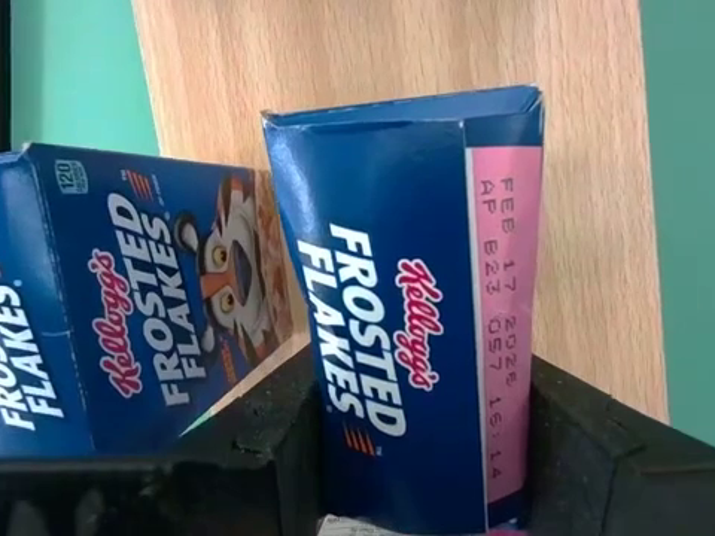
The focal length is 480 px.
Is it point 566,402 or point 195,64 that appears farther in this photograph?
point 195,64

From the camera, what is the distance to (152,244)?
4.49 inches

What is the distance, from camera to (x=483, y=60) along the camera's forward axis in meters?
0.18

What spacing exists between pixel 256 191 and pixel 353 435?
0.411ft

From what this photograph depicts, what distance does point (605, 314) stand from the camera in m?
0.18

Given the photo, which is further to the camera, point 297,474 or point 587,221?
point 587,221

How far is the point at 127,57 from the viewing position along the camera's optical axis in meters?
0.25

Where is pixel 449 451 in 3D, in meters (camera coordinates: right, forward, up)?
(0.014, 0.070, -0.027)

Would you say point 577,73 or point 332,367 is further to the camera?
point 577,73

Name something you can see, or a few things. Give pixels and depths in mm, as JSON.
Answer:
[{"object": "upright blue cardboard box", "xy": [416, 283], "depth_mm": 65}]

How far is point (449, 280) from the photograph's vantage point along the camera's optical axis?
6.5cm

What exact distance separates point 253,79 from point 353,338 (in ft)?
0.52

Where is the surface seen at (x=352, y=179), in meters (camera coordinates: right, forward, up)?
(-0.001, 0.064, 0.012)

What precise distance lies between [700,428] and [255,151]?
243 mm

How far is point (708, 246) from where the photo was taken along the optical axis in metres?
0.21

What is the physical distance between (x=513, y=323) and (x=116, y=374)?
0.08 metres

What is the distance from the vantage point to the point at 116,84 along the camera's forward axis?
0.827ft

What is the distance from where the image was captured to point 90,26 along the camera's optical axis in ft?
0.82
